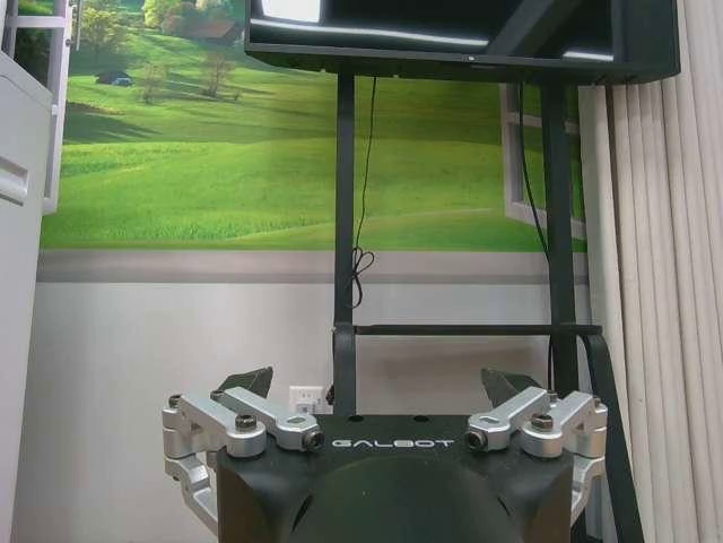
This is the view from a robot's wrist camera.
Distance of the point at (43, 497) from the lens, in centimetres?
105.3 centimetres
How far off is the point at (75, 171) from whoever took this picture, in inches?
44.8 inches
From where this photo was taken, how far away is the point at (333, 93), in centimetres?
118.5 centimetres
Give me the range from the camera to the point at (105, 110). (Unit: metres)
1.157 metres
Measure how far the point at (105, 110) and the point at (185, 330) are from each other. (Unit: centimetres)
62.5 centimetres
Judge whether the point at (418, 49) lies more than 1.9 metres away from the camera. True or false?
False
